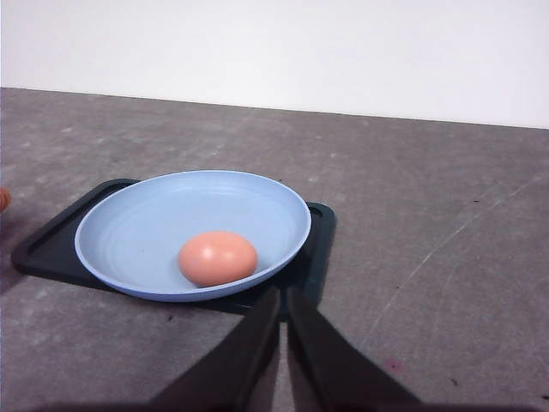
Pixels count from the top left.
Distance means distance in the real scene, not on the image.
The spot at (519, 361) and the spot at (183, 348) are 224 mm apart.
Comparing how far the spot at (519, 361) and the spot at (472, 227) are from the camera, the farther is the spot at (472, 227).
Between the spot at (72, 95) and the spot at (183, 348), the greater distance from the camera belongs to the spot at (72, 95).
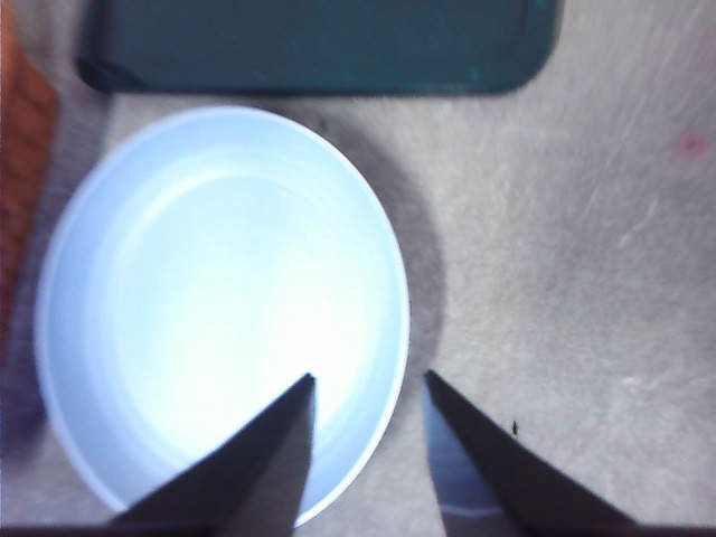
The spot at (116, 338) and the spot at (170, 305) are 37 mm apart.
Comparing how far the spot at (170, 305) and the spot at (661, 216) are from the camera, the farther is the spot at (170, 305).
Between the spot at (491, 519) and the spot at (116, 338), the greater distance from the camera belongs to the spot at (116, 338).
